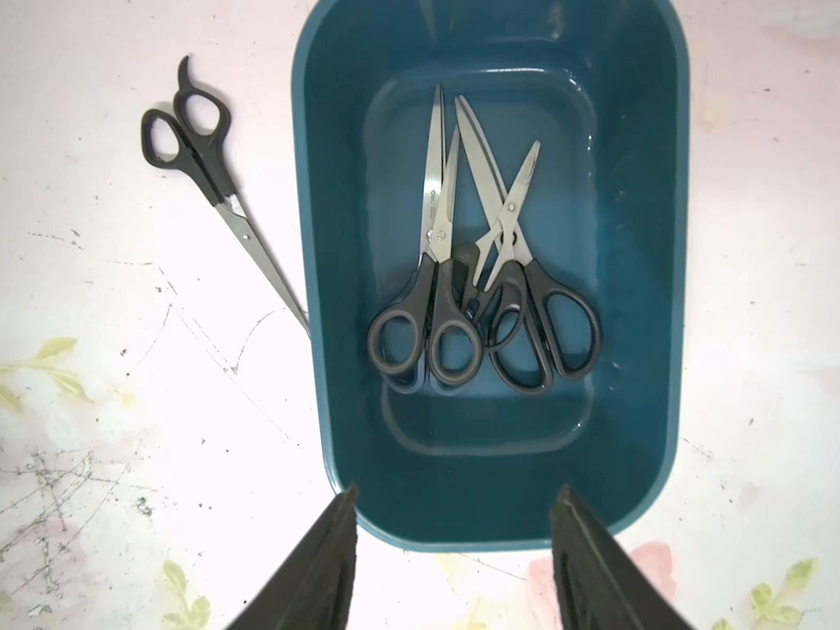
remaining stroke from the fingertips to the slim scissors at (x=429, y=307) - 11.7cm
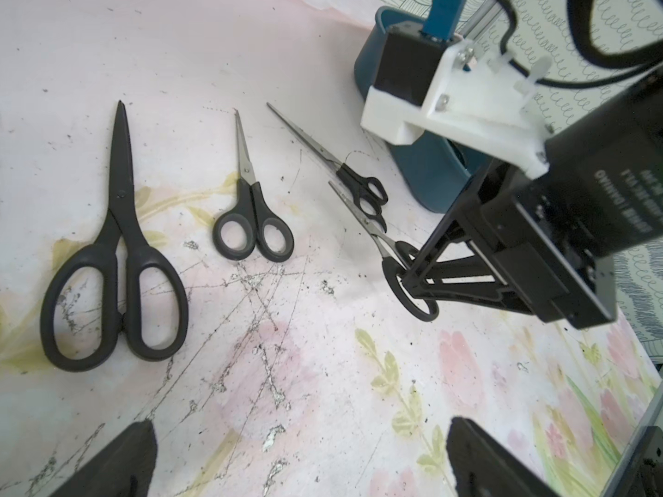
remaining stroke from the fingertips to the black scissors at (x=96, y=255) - 9.8cm
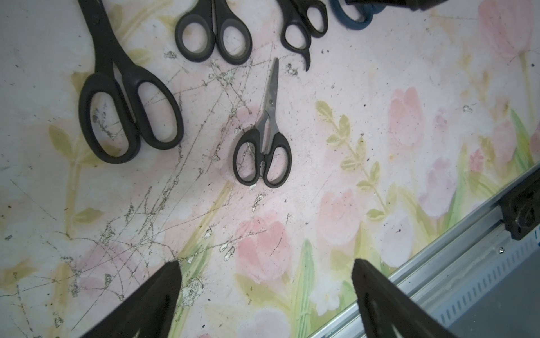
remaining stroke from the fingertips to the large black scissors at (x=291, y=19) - 15.6cm
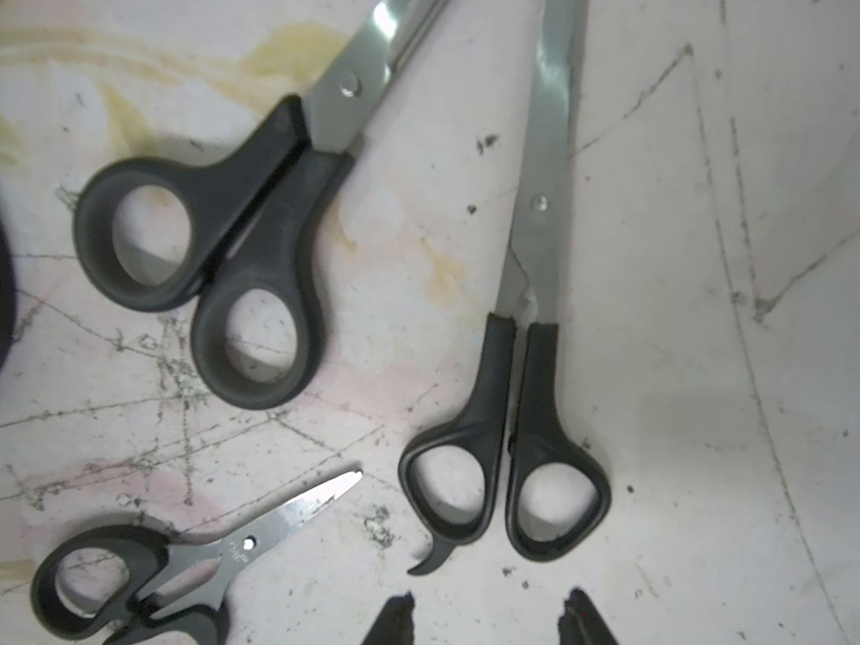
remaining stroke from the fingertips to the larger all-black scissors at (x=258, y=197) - 4.6cm
